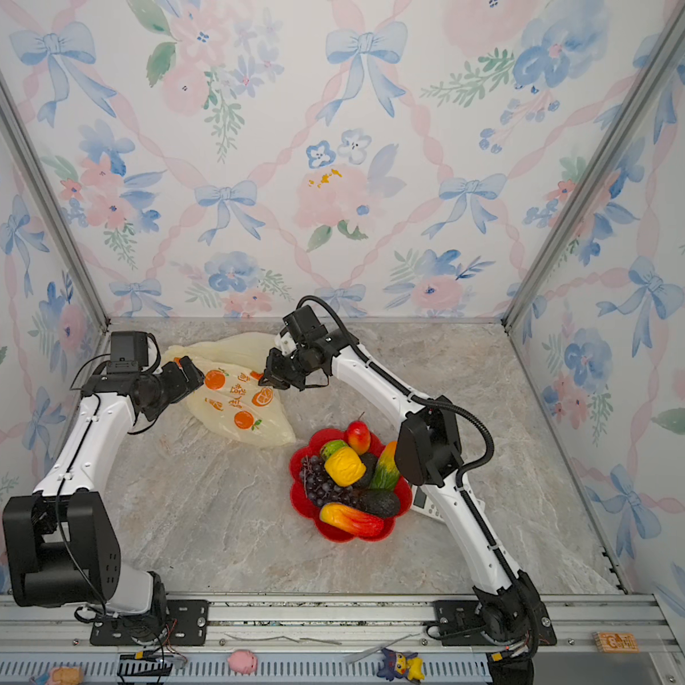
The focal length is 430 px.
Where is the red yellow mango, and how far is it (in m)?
(345, 517), 0.810 m
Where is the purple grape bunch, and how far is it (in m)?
(318, 484), 0.883 m
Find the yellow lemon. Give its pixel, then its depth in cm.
(345, 467), 83.3 cm
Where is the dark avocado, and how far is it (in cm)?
(382, 502), 82.9 cm
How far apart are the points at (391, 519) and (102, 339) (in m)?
0.930
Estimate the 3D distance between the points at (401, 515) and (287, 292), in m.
0.669
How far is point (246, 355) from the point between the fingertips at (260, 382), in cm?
9.6
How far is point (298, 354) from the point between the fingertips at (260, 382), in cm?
16.2
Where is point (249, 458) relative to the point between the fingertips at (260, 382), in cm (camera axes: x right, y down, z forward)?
-2.2, 16.9, -3.2
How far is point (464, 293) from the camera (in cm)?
122.4
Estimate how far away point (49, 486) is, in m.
0.453
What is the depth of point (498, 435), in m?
1.011
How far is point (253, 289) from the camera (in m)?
1.204
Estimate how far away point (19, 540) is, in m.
0.427
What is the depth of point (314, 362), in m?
0.793
